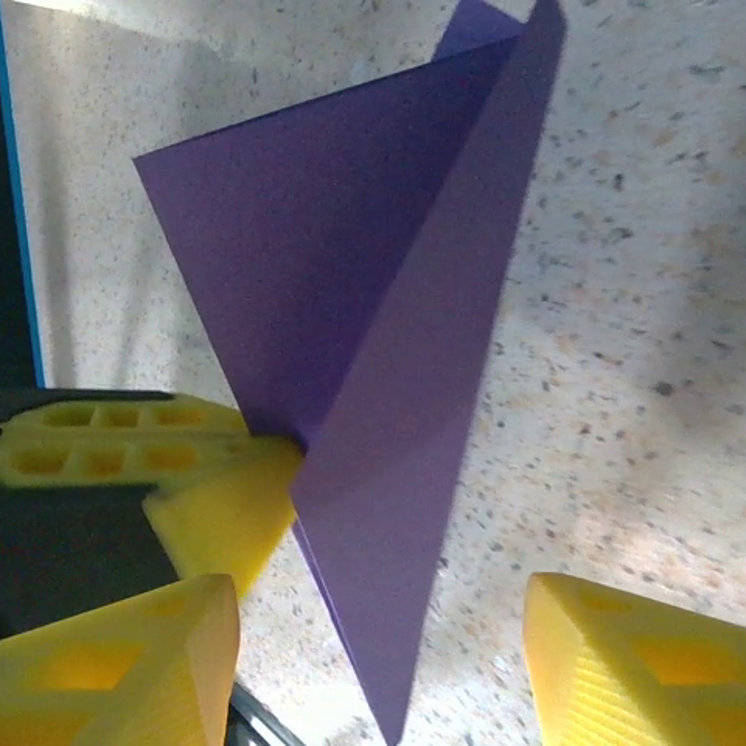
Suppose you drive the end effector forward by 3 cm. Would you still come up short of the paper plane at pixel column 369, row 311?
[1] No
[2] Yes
[2]
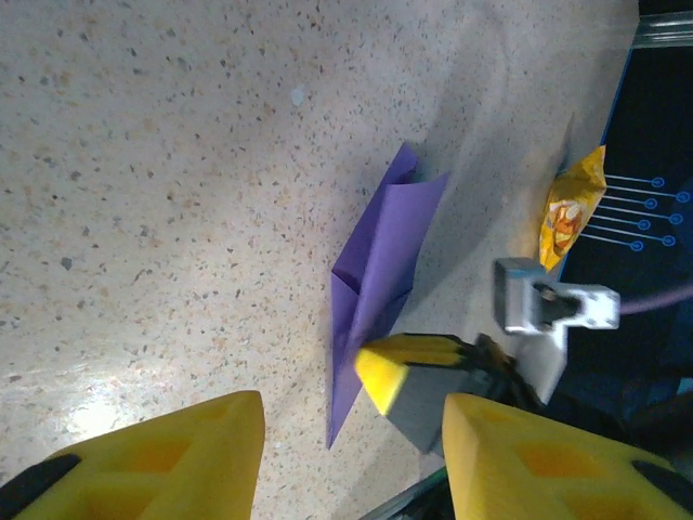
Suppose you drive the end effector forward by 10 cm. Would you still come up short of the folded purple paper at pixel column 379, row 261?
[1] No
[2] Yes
[2]
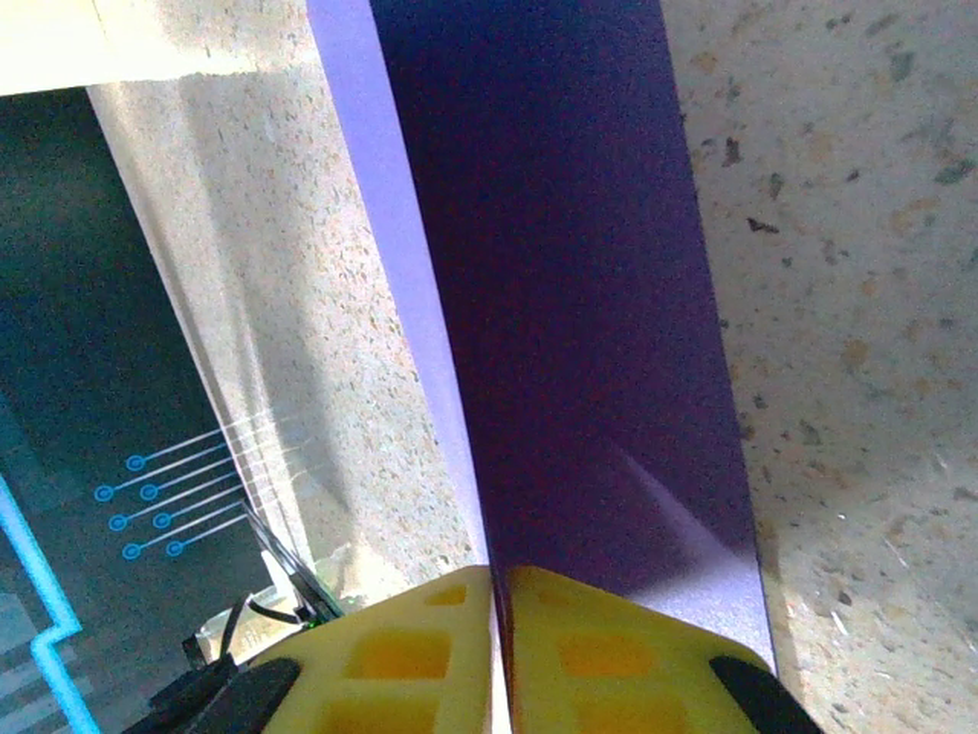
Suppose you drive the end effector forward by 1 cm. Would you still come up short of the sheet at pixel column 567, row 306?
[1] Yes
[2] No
[1]
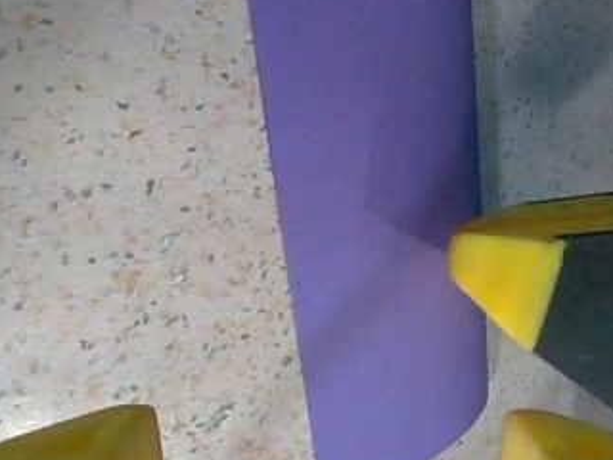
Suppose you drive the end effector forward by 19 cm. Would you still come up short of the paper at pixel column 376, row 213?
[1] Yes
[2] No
[2]
